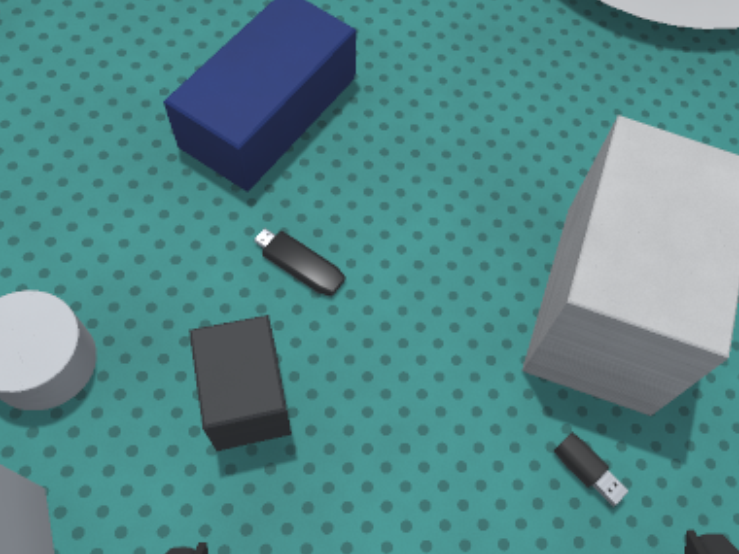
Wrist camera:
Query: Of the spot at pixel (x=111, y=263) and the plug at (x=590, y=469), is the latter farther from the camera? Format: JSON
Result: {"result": false}
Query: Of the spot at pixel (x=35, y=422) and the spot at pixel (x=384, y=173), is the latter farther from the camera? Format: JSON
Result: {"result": true}
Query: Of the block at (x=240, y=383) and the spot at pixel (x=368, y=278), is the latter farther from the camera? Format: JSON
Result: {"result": true}
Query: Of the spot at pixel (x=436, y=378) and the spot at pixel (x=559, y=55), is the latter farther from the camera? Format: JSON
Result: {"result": true}
